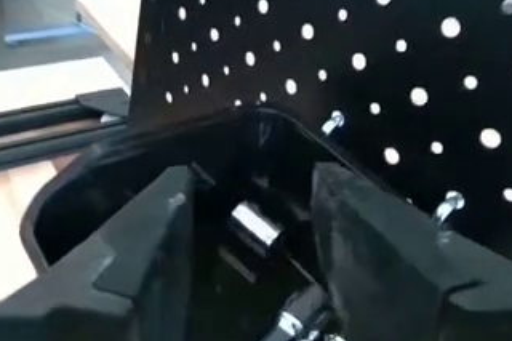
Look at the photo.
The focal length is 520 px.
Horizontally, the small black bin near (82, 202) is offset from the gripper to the left.
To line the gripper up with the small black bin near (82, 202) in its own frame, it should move 1.9 in to the left and 1.3 in down.
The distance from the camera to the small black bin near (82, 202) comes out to 6.6 in.
